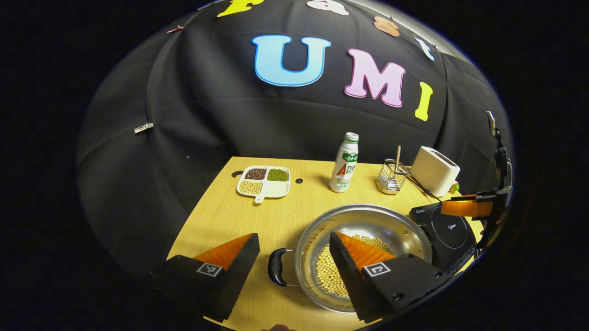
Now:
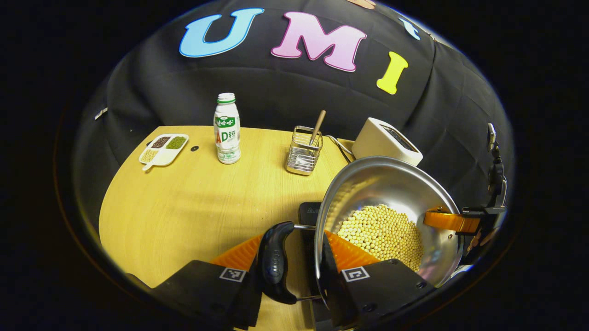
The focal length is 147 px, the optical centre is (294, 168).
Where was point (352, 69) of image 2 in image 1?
[400, 104]
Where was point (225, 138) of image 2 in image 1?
[348, 171]
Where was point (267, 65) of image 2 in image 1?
[341, 103]
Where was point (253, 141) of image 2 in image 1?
hidden
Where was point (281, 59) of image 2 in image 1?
[352, 99]
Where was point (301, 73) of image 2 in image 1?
[366, 111]
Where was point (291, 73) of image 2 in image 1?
[359, 111]
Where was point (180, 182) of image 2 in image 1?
[307, 212]
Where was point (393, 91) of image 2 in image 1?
[425, 118]
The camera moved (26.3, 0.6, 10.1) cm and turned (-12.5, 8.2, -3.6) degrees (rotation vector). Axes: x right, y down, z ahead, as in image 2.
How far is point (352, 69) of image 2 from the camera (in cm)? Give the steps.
Same point in image 1: (400, 104)
Lens distortion: too large to triangulate
Depth ~ 46.1 cm
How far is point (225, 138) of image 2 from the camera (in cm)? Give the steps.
Same point in image 1: (348, 171)
Lens distortion: too large to triangulate
Depth ~ 32.0 cm
